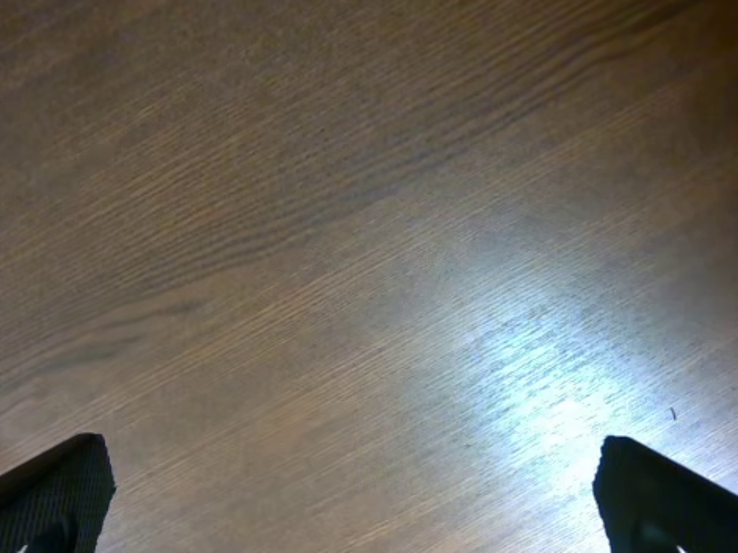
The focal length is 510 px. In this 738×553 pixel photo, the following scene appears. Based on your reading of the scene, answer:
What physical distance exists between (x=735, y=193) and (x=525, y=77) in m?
0.147

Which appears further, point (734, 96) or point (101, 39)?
point (734, 96)

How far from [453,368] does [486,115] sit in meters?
0.143

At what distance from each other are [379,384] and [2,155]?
0.747ft

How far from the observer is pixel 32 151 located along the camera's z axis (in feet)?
0.779

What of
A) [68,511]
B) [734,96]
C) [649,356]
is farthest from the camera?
[649,356]

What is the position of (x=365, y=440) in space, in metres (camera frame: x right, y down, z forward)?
(-0.002, 0.098, 0.304)

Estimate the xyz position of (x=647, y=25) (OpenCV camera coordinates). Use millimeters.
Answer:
(146, -131, 269)

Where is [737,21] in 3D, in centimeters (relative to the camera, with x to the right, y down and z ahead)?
(19.6, -13.6, 27.6)

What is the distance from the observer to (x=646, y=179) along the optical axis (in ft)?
0.952

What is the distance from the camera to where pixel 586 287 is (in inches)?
11.83

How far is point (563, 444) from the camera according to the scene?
1.065 feet

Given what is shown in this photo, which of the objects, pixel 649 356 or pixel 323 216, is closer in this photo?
pixel 323 216

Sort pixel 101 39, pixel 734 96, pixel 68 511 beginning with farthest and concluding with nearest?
pixel 734 96 > pixel 101 39 > pixel 68 511

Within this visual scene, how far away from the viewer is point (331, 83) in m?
0.251

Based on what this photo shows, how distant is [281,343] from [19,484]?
21.2 centimetres

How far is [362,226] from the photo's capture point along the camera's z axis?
0.272 metres

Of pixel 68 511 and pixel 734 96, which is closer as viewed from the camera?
pixel 68 511

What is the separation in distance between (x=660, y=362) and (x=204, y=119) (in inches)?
11.88

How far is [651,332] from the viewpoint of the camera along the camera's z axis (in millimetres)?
315

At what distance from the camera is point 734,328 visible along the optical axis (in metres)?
0.324

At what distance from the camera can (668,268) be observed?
0.306m
